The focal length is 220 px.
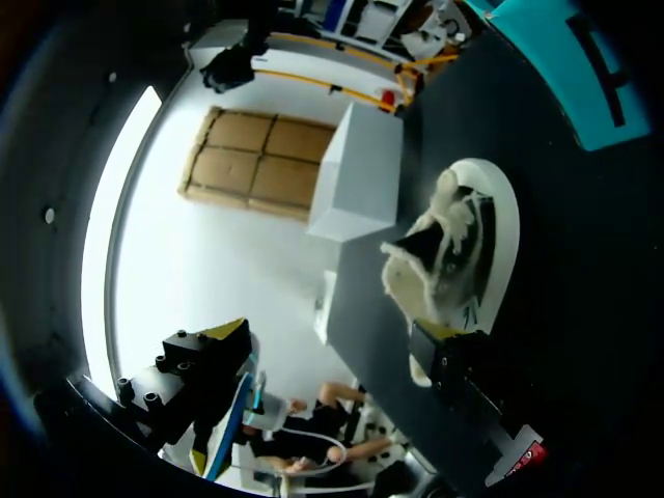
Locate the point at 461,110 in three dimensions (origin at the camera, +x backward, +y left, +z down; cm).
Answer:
(-26.7, -21.5, -22.4)

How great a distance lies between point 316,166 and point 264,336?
1.33 m

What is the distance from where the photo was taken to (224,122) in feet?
4.68

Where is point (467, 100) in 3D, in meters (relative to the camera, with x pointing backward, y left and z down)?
(-0.249, -0.223, -0.238)

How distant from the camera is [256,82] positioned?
5.356 feet

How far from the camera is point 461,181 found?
0.19 m

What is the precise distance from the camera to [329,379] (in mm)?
1618

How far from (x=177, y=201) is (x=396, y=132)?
1.67m

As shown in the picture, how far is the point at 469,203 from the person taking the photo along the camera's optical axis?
0.17 metres

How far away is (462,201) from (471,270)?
6.4 centimetres

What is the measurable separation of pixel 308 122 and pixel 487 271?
5.707 ft

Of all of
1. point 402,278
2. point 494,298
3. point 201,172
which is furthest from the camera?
point 201,172

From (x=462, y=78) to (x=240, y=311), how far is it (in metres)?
1.72

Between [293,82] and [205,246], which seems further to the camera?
[293,82]

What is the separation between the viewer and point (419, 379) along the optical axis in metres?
0.20

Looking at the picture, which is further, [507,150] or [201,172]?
[201,172]

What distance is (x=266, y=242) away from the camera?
5.142 ft

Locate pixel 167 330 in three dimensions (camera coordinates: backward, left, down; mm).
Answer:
(-1293, 1304, 676)

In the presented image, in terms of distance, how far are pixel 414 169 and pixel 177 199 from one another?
5.674ft

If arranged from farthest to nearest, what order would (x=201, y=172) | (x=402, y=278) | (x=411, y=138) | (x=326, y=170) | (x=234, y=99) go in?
(x=234, y=99)
(x=201, y=172)
(x=326, y=170)
(x=411, y=138)
(x=402, y=278)

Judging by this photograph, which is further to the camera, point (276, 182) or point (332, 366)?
point (332, 366)

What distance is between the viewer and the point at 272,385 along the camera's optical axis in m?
1.50

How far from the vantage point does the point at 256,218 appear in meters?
1.56
